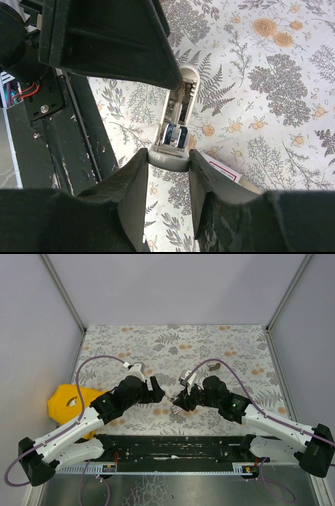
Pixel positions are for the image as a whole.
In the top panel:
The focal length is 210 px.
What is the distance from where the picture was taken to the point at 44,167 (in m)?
0.354

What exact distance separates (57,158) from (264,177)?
0.333 m

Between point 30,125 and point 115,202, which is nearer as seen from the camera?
point 115,202

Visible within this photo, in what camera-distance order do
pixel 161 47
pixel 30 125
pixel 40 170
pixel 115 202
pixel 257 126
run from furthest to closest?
pixel 30 125
pixel 40 170
pixel 257 126
pixel 161 47
pixel 115 202

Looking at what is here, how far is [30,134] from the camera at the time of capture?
14.85 inches

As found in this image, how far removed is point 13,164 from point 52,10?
366 mm

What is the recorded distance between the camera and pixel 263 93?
0.346 m

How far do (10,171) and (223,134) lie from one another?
0.363m

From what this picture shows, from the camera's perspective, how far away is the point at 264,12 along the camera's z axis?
0.392m

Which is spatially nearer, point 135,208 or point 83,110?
point 135,208

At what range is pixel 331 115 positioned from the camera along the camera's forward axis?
0.321 m

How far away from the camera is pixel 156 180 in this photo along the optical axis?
0.328 meters

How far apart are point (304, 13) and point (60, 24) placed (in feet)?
1.440

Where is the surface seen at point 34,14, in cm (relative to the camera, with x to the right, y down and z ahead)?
(-7.3, -6.1, 11.7)

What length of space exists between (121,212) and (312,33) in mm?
441

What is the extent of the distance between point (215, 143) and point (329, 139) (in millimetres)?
167

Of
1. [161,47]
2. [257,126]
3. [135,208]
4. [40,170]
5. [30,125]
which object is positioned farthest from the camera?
[30,125]

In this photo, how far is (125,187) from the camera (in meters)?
0.082

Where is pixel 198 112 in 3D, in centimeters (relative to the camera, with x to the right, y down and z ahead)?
(5.2, -2.2, 35.1)

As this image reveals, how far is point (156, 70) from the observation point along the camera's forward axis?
13.6 centimetres

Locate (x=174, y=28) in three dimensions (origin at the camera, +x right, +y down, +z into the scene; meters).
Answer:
(0.013, -0.187, 0.409)

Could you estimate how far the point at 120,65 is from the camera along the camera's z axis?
0.430 feet

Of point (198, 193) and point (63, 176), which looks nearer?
point (198, 193)
